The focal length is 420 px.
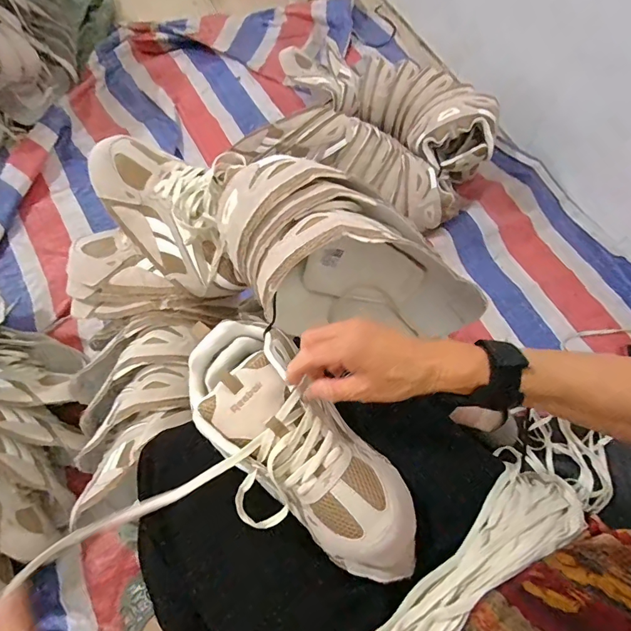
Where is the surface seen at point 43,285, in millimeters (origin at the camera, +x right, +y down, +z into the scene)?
(-557, -62, 858)

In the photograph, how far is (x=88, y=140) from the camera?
993 millimetres

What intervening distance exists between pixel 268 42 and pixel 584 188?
878 mm

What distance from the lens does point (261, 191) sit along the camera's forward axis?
396 mm

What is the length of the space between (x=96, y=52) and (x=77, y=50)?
0.04m

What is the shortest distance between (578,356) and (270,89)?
1.05 meters

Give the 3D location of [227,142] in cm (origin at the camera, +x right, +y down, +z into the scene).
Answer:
(-20.9, -41.2, 99.7)

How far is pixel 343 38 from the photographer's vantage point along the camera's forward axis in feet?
3.73

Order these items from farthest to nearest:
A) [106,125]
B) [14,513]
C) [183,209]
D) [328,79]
1. [106,125]
2. [328,79]
3. [14,513]
4. [183,209]

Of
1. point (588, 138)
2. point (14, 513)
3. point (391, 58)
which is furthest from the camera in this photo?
point (391, 58)

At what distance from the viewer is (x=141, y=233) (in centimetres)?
50.0

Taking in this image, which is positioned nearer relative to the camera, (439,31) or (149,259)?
(149,259)

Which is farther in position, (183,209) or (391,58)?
(391,58)

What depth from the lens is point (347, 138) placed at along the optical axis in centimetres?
82.5

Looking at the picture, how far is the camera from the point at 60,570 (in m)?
0.64

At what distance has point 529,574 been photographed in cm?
31.4

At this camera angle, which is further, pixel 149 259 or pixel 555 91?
pixel 555 91

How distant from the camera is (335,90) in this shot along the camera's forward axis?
88.9 cm

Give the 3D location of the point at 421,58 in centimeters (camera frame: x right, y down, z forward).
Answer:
(28.5, -68.9, 112.4)

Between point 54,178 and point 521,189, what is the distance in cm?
102.7

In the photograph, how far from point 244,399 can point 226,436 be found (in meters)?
0.04

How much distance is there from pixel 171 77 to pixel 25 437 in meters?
0.93

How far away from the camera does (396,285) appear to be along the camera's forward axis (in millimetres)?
475
